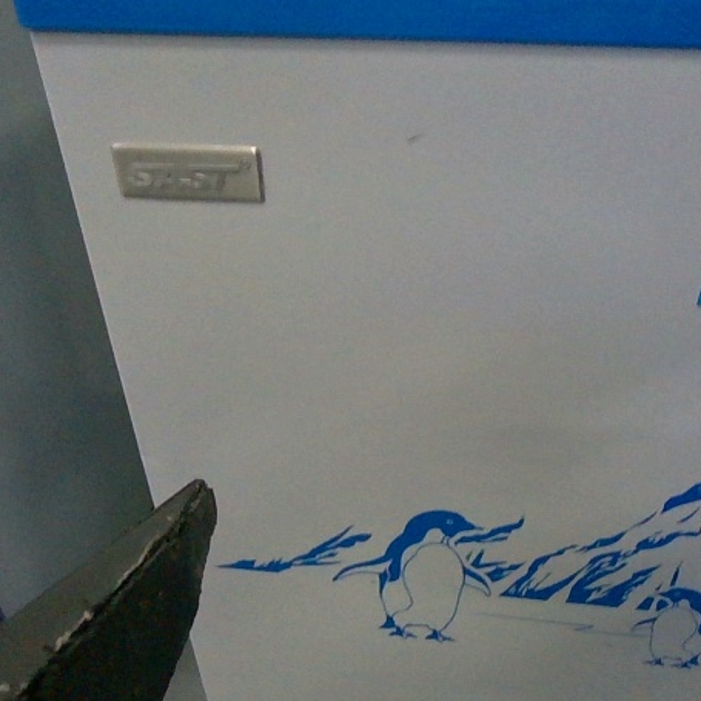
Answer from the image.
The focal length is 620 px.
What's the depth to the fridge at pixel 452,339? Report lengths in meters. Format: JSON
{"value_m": 0.312}
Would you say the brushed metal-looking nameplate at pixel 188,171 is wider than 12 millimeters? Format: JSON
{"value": true}
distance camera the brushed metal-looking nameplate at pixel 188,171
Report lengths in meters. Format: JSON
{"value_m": 0.283}
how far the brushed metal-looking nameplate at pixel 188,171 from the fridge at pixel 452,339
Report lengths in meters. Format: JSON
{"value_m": 0.148}
